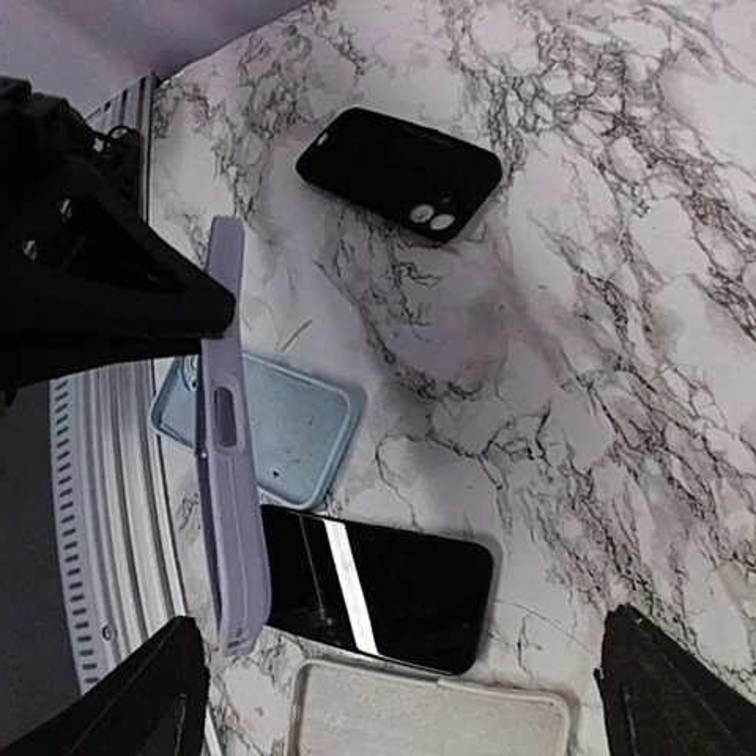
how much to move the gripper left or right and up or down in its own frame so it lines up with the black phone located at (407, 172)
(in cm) 0.6cm right, then 5.5cm up.
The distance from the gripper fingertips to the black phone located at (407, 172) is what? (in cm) 33.3cm.
